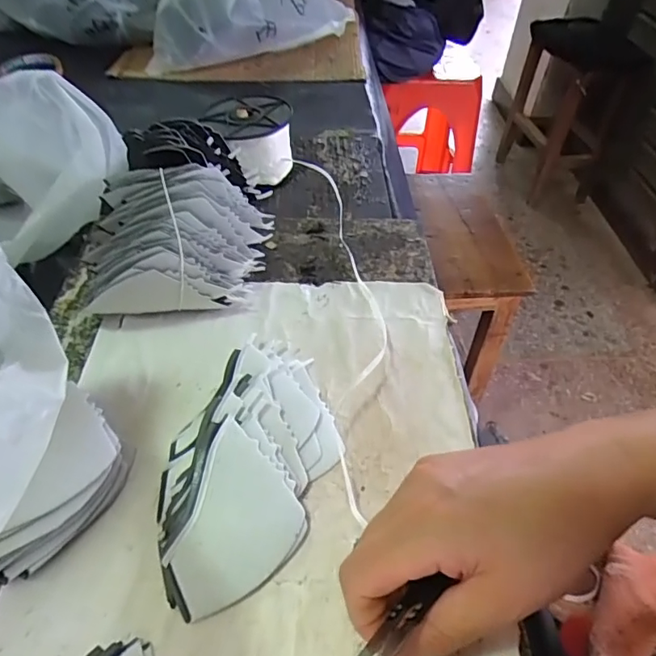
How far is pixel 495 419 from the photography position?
123.1 centimetres

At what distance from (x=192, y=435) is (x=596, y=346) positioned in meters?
1.372

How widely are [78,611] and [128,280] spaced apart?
0.189 meters

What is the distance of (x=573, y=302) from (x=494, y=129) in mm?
1045

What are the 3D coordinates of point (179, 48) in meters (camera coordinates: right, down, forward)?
(-0.206, -0.389, 0.724)

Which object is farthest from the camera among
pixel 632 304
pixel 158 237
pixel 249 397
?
pixel 632 304

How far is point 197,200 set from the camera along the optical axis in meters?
0.362

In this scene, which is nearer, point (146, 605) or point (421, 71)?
point (146, 605)

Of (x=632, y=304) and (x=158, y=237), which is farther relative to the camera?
(x=632, y=304)

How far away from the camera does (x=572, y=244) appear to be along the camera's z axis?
1730mm

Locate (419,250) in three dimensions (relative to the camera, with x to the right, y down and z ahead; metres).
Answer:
(0.080, -0.067, 0.455)

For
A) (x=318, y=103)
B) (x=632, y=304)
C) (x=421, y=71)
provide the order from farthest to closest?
(x=632, y=304), (x=421, y=71), (x=318, y=103)

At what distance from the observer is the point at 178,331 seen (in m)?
0.378

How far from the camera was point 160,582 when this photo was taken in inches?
10.28

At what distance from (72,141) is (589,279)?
1.591m

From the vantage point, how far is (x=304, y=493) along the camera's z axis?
0.973 ft

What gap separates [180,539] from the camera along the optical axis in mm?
264

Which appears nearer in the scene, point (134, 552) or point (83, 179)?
point (134, 552)

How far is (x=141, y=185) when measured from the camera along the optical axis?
1.246 feet

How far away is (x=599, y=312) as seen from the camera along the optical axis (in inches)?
60.16

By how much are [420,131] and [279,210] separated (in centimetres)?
157.5

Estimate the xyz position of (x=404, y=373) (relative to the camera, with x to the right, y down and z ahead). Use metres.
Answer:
(0.053, 0.031, 0.360)

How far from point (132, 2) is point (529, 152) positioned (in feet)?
5.732
